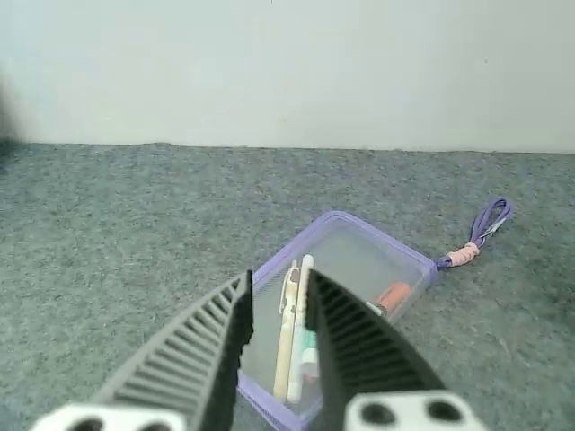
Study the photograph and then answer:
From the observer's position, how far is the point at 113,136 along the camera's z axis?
0.520m

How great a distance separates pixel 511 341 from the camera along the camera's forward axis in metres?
0.376

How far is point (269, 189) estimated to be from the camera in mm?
493

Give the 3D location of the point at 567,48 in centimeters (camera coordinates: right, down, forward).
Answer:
(35.0, -20.8, 50.2)

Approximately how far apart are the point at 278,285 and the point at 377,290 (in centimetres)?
9.9

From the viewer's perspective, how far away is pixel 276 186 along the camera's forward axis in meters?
0.500

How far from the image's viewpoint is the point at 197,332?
0.100 m

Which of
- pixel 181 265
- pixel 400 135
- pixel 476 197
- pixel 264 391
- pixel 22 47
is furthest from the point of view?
pixel 400 135

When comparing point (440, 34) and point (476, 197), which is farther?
point (476, 197)

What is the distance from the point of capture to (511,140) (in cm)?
59.3

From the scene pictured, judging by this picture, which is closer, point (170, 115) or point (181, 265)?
point (181, 265)

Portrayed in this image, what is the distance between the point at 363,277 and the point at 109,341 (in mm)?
241

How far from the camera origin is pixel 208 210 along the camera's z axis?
0.459 metres

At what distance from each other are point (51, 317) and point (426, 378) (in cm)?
35.9

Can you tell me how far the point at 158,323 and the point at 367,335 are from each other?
0.298 metres

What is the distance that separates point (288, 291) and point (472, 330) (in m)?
0.174

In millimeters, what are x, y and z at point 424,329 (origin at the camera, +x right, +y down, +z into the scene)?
(128, 105, 377)

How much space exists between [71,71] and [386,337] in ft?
1.612

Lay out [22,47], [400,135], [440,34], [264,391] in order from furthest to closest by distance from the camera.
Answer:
1. [400,135]
2. [440,34]
3. [22,47]
4. [264,391]

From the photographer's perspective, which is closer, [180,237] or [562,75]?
[180,237]

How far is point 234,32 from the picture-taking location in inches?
17.77

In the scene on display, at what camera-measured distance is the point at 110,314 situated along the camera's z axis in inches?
14.09

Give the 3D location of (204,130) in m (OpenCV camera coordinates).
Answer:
(-0.106, -0.110, 0.529)
